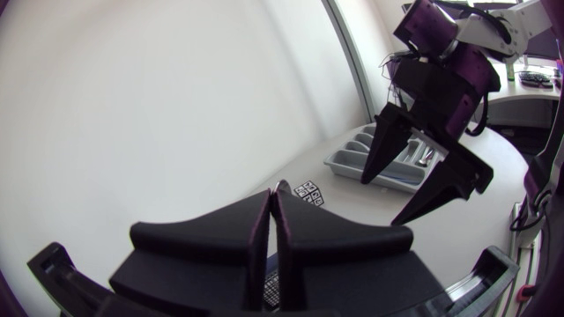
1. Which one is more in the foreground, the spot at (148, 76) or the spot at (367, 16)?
The spot at (148, 76).
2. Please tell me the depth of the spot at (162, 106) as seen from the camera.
Approx. 62.6 cm.
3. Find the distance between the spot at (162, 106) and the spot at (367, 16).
Approx. 177.0 cm.
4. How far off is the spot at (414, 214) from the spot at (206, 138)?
Approx. 70.3 cm.
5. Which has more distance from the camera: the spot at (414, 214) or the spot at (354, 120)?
The spot at (354, 120).
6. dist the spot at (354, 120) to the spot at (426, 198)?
Approx. 118.7 cm.
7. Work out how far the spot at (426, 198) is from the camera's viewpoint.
Approx. 13.3 cm.
